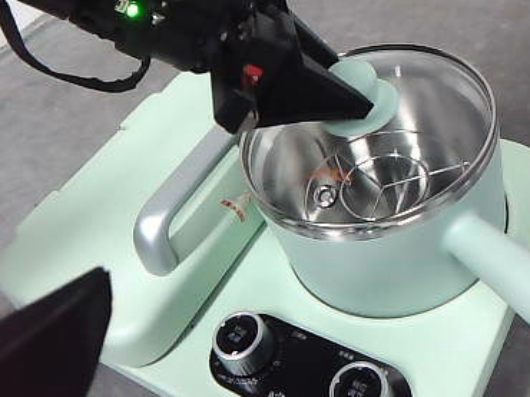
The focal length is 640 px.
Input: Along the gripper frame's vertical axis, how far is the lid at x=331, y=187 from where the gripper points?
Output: 10.5 centimetres down.
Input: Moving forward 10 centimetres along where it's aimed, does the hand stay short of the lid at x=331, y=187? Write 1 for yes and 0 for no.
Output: 1
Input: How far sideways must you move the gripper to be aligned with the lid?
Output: 0.1 centimetres left.
